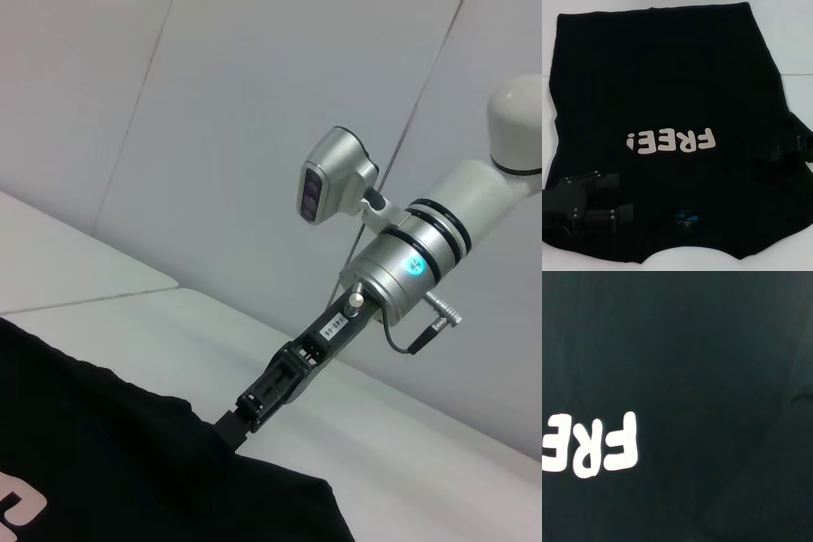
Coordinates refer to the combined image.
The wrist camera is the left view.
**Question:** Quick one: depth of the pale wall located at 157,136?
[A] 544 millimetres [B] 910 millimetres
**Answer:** B

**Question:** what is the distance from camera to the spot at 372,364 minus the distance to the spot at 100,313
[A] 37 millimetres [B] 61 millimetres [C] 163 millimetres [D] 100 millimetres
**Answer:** C

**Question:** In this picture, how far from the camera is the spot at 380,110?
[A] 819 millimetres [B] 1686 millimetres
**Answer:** A

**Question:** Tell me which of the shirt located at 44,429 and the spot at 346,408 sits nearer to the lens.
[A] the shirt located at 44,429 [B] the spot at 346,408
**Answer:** A

